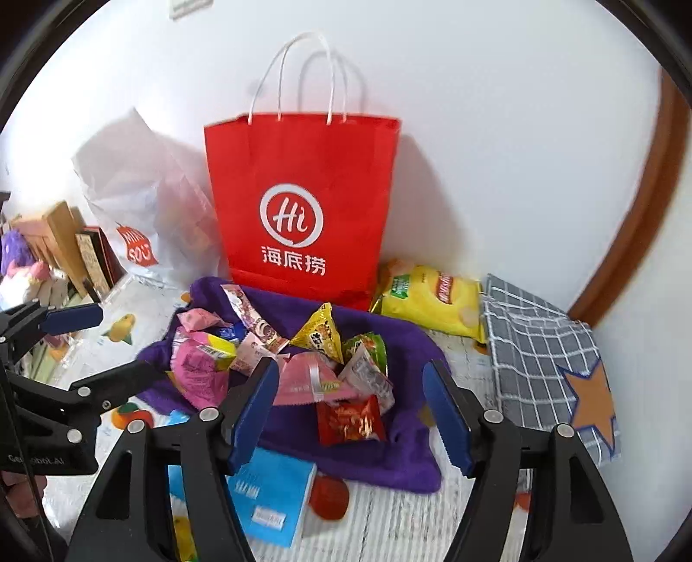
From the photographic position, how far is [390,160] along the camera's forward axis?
0.756ft

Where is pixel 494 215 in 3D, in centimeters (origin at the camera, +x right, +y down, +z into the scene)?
(22.4, -12.3, 36.1)

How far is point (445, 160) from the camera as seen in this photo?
321mm

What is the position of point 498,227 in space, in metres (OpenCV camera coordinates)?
(0.237, -0.108, 0.373)

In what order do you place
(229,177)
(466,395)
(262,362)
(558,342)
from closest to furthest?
(466,395) → (262,362) → (229,177) → (558,342)

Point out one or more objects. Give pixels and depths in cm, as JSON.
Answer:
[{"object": "yellow chips bag", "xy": [428, 302], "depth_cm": 38.1}, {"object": "grey checked cloth", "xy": [545, 350], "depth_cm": 35.3}, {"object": "pink packet", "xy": [311, 380], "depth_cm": 25.5}, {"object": "purple towel", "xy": [402, 454], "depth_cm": 22.6}, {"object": "red paper bag", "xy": [298, 207], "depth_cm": 29.3}, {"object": "large pink bag", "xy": [199, 372], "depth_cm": 24.7}]

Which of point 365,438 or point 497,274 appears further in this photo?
point 497,274

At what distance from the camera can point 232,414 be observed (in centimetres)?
7.4

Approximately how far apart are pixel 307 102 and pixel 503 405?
46.3 centimetres

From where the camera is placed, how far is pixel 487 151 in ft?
0.970

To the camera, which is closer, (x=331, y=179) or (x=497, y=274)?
(x=331, y=179)

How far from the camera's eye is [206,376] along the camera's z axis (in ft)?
0.818

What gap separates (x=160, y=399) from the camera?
229mm

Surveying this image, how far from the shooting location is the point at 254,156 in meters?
0.256

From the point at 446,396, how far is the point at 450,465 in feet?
0.772

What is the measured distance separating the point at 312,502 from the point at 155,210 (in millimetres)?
410

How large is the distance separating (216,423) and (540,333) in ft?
1.590

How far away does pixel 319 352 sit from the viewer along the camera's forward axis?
1.035 feet
